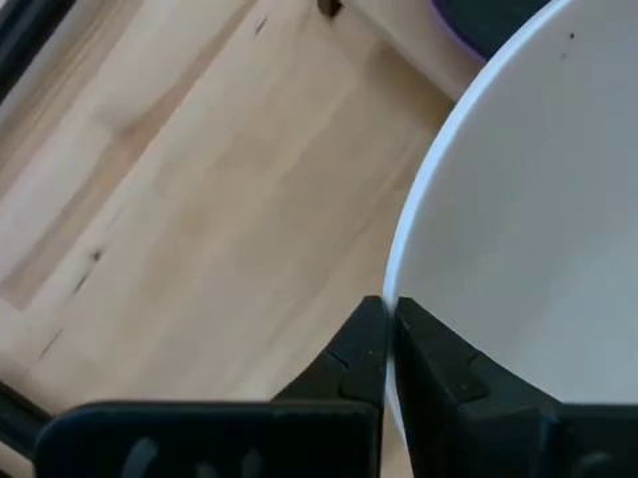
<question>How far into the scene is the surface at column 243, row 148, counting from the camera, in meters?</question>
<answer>0.308 meters</answer>
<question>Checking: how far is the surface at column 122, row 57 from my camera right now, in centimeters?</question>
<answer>30.5 centimeters</answer>
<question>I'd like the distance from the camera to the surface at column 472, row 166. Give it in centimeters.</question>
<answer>10.5 centimeters</answer>
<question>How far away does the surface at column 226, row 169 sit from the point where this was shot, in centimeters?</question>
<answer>31.0 centimeters</answer>
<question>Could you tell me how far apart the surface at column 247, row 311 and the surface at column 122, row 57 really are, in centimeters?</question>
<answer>19.6 centimeters</answer>
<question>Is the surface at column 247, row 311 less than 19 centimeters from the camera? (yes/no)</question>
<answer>no</answer>
